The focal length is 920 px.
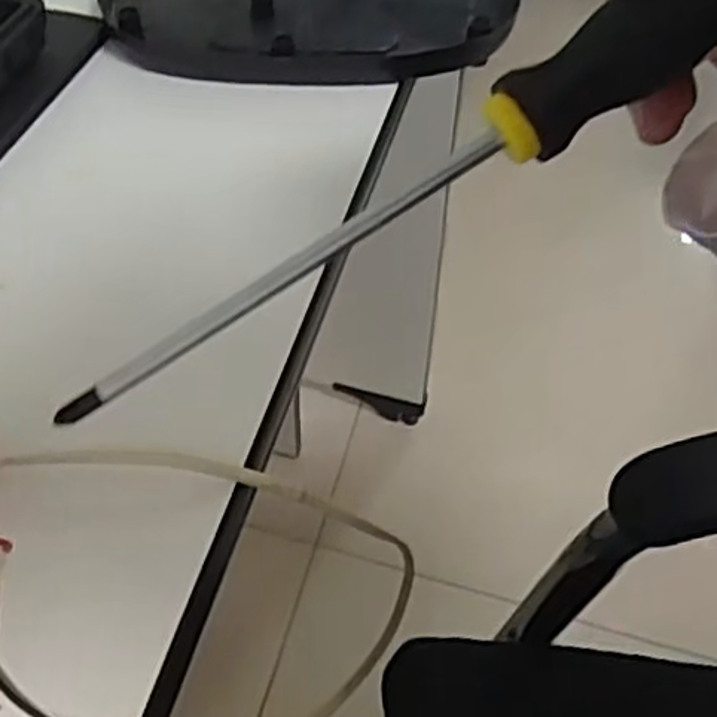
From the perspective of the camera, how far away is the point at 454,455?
1.030 meters

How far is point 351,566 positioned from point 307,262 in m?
0.909

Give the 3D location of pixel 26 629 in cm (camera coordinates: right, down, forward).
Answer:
(-9.8, 8.0, 27.3)

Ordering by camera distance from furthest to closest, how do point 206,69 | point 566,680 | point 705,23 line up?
point 566,680
point 206,69
point 705,23

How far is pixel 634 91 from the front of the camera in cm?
20.9

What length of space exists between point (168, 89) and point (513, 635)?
387 mm

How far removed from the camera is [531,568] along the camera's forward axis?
1073 mm

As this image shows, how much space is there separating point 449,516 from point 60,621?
80.6cm

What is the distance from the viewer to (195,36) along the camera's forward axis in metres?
0.466

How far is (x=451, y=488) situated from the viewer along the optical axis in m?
1.045

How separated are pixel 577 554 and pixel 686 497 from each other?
0.093 meters

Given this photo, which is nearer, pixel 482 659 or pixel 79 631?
pixel 79 631

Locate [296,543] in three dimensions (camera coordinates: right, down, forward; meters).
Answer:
(-0.074, 0.213, 1.097)

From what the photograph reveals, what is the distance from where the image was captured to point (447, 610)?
1.080m

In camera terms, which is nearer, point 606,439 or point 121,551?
point 121,551

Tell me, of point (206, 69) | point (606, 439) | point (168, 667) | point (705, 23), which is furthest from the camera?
point (606, 439)

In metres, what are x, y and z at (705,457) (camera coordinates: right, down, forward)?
(0.161, 0.045, 0.456)

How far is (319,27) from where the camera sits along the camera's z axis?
458 mm

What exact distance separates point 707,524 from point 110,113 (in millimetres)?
339

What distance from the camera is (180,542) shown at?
29.6 cm

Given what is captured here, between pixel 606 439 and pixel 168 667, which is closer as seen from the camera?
pixel 168 667

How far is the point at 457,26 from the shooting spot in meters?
0.481

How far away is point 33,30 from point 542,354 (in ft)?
2.180
